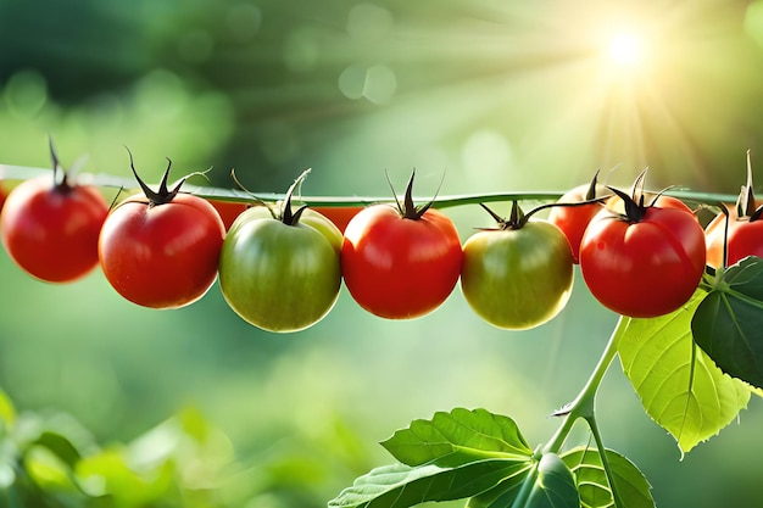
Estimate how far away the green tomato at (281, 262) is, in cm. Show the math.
Edges: (264, 207), (264, 330)
Actual size ≈ 3.2 cm
Size in pixels = 330 - 207 = 123 px
Focal length ≈ 2190 px
Depth = focal length * actual size / size in pixels = 2190 * 3.2 / 123 = 57.0 cm
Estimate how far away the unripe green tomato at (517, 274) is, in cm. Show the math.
Edges: (460, 274), (574, 274)
Actual size ≈ 2.9 cm
Size in pixels = 574 - 460 = 114 px
Depth = focal length * actual size / size in pixels = 2190 * 2.9 / 114 = 55.7 cm
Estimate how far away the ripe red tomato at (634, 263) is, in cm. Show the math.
Edges: (580, 263), (705, 263)
Actual size ≈ 3.1 cm
Size in pixels = 705 - 580 = 125 px
Depth = focal length * actual size / size in pixels = 2190 * 3.1 / 125 = 54.3 cm
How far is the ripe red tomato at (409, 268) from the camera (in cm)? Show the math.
Edges: (341, 258), (462, 258)
Actual size ≈ 3.1 cm
Size in pixels = 462 - 341 = 121 px
Depth = focal length * actual size / size in pixels = 2190 * 3.1 / 121 = 56.1 cm
